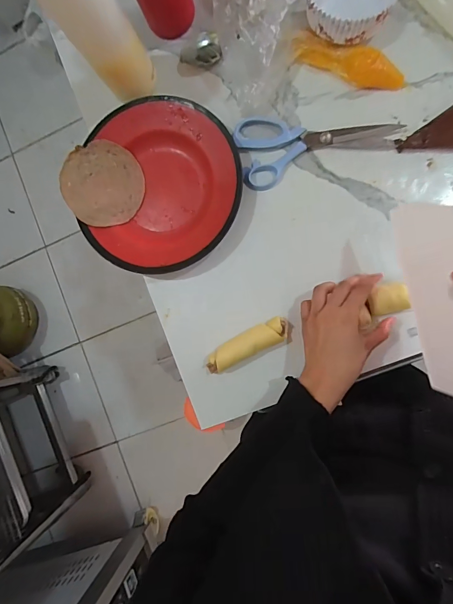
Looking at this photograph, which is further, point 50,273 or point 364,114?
point 50,273

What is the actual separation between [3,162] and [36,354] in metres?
0.792

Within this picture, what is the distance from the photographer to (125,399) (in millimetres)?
1414

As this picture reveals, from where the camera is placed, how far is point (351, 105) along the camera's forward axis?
42.9cm

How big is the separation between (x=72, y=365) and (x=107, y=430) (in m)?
0.293

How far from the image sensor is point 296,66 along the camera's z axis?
17.12 inches

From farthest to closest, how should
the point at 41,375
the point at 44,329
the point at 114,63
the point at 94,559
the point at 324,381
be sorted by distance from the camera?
the point at 44,329, the point at 41,375, the point at 94,559, the point at 114,63, the point at 324,381

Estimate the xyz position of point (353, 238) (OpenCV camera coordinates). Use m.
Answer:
(0.153, -0.076, 0.427)

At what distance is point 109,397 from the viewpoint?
1.406 meters

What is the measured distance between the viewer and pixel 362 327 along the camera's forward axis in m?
0.404

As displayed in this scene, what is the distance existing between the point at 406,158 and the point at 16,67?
1.645m

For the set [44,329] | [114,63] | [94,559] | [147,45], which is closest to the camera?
[114,63]

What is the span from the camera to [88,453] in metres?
1.368

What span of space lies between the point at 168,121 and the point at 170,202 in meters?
0.097

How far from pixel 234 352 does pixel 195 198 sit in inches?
7.99

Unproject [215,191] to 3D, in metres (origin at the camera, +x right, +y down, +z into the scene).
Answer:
(-0.014, -0.138, 0.444)

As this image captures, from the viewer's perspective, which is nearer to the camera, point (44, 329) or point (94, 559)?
point (94, 559)

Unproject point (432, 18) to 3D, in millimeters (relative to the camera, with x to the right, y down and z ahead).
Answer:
(238, -327, 411)

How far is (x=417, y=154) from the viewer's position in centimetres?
41.6

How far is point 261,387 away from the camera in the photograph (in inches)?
17.61

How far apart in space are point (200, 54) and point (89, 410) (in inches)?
51.69

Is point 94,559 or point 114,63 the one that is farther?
point 94,559

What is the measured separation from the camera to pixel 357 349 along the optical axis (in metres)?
0.358
